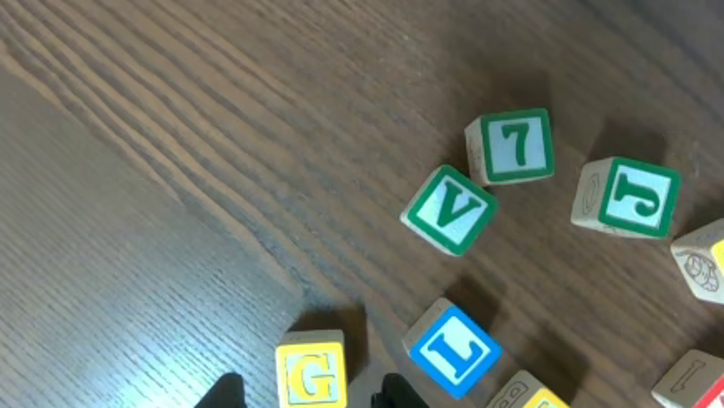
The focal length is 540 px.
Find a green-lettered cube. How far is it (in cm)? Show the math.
Pixel: (451, 210)
Edges: (420, 190), (479, 232)
Apparent size = √((479 - 420)² + (232 - 190)²) = 72 px
Physical size ≈ 3.1 cm
Depth = focal length × physical size / apparent size = 540 × 3.1 / 72 = 23.2 cm
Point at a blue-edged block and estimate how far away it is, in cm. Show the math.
Pixel: (455, 352)
Edges: (428, 372), (473, 323)
Apparent size = √((473 - 428)² + (372 - 323)²) = 67 px
Physical size ≈ 2.9 cm
Depth = focal length × physical size / apparent size = 540 × 2.9 / 67 = 23.4 cm
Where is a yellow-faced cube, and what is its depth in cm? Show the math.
Pixel: (310, 352)
Edges: (276, 373), (344, 369)
Apparent size = √((344 - 276)² + (373 - 369)²) = 68 px
Physical size ≈ 3.0 cm
Depth = focal length × physical size / apparent size = 540 × 3.0 / 68 = 23.8 cm
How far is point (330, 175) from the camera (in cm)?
27.2
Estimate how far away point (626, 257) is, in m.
0.26
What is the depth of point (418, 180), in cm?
26.8
